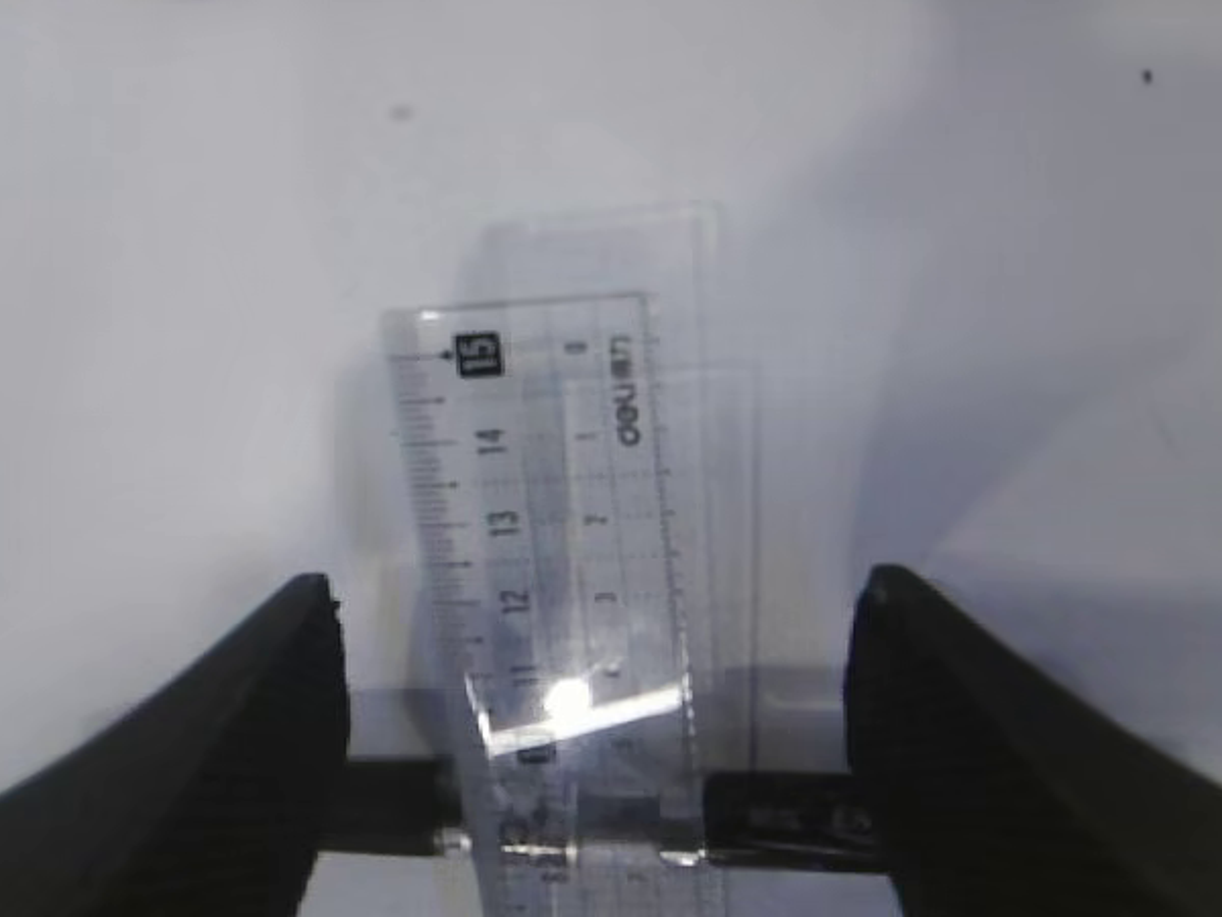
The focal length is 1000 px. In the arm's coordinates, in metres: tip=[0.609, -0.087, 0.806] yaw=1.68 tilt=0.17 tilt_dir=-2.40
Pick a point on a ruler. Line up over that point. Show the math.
Ruler: pixel (554, 551)
Going straight down, the gripper lands at: (588, 598)
Error right in the image ≈ -0.004 m
Error up in the image ≈ 0.009 m
Image right, in the arm's axes = (cos(yaw), sin(yaw)) = (cos(1.68), sin(1.68)) = (-0.109, 0.994)
Image up, in the arm's axes = (-sin(yaw), cos(yaw)) = (-0.994, -0.109)
Move = error right * image right + error up * image up = -0.004 * (-0.109, 0.994) + 0.009 * (-0.994, -0.109) = (-0.009, -0.005) m
New position = tip + move = (0.609, -0.087) + (-0.009, -0.005) = (0.600, -0.092) m
Distance to move = sqrt((-0.009)^2 + (-0.005)^2) = 0.010 m
Lined up already (within 0.02 m)? 0.010 < 0.02, so yes
